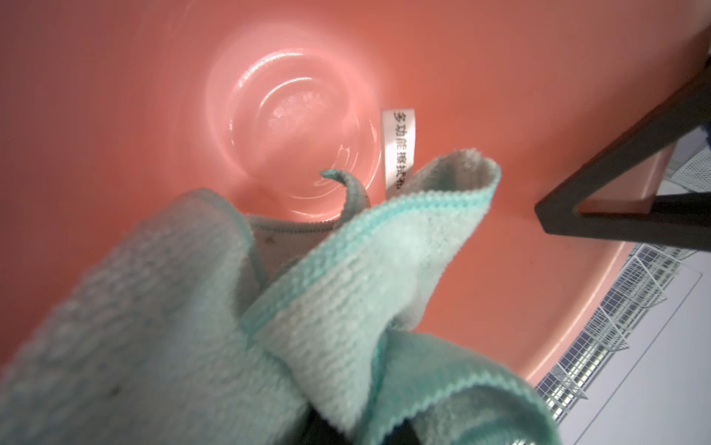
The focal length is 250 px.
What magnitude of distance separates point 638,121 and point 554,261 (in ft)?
0.194

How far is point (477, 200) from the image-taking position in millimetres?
65

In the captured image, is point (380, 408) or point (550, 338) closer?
point (380, 408)

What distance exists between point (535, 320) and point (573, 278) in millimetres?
25

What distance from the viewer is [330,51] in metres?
0.171

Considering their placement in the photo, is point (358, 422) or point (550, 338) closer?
point (358, 422)

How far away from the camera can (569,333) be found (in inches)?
4.36

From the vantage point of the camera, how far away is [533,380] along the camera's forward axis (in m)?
0.111

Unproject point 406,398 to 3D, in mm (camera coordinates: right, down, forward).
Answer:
(11, 38, 57)

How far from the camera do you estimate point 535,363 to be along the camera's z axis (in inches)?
4.46

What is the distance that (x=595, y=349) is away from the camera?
51.8 centimetres

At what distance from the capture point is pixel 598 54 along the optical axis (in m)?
0.098

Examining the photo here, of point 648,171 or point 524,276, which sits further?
point 524,276

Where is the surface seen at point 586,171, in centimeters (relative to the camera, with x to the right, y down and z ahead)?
(9.1, -1.7, 9.9)

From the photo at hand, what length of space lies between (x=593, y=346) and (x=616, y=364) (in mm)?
40

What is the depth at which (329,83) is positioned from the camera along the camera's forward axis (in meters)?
0.182

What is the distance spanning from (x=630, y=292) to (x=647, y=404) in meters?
0.194
